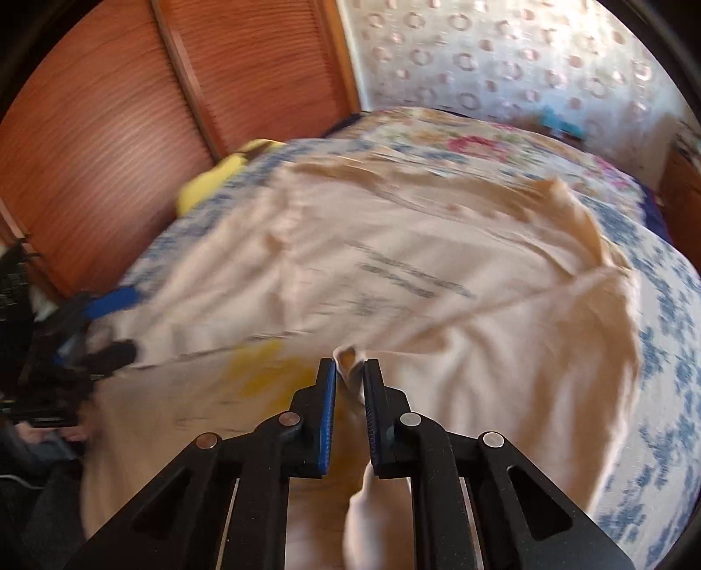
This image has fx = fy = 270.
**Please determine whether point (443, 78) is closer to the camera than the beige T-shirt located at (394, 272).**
nope

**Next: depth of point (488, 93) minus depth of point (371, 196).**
41.4 inches

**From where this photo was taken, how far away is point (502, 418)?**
3.7 inches

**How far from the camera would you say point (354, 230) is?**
7.5 inches

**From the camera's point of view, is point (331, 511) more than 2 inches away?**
yep

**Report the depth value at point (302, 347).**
5.5 inches

